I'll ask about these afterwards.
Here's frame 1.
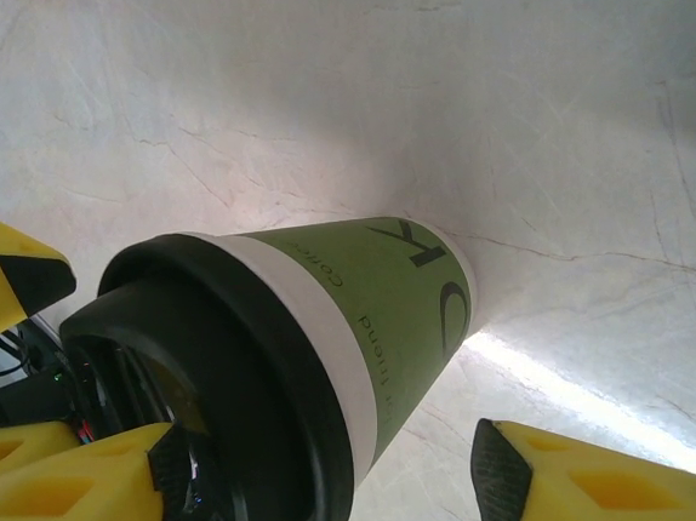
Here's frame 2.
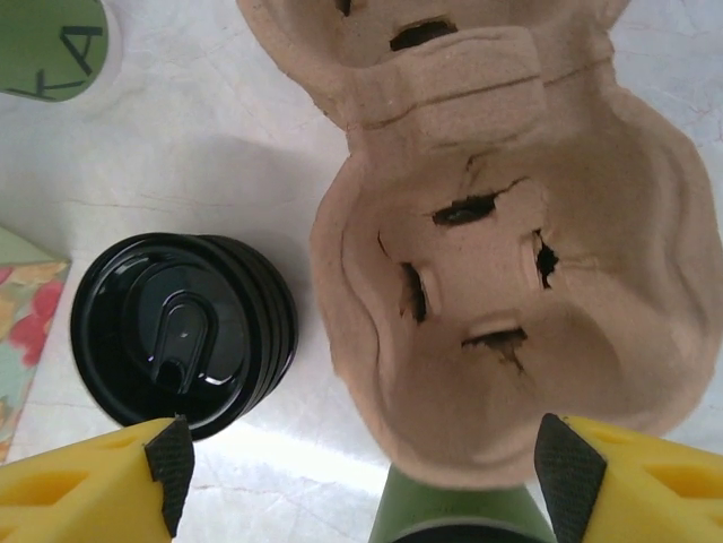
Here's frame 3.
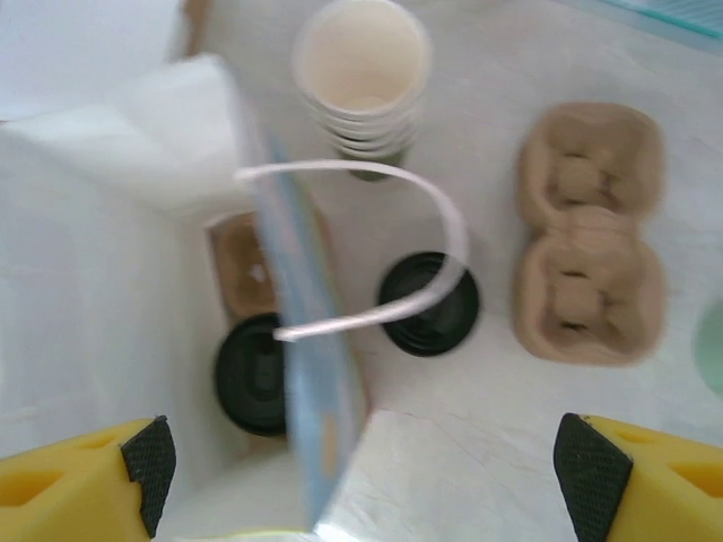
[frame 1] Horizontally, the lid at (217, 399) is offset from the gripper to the left.
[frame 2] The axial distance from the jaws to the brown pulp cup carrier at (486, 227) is 3 in.
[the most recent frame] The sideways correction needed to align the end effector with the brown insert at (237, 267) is 5 in to the left.
